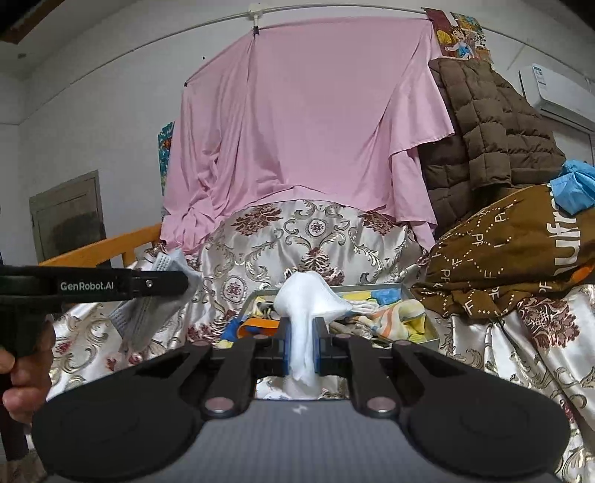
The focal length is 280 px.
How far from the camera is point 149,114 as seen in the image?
1.163m

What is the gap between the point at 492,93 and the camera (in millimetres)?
574

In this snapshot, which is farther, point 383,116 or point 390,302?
point 383,116

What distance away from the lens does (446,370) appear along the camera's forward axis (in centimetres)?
6.9

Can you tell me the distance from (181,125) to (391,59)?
3.413ft

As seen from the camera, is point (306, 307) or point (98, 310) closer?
point (306, 307)

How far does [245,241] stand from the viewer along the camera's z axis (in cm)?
76.1

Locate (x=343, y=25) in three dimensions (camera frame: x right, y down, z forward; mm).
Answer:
(208, -1154, 990)

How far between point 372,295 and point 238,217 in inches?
20.13

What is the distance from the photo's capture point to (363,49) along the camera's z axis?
0.997 metres

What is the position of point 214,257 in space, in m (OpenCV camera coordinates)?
(-0.240, -0.003, 0.736)

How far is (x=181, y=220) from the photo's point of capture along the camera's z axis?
0.981 meters

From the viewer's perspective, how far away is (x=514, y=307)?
0.374 meters

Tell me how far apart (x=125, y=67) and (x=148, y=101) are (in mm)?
363

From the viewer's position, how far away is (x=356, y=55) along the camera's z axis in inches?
39.59

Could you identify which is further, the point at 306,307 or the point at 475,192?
the point at 475,192

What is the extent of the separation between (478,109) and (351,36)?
2.617 feet

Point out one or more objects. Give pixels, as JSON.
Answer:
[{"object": "tray", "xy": [383, 296]}]
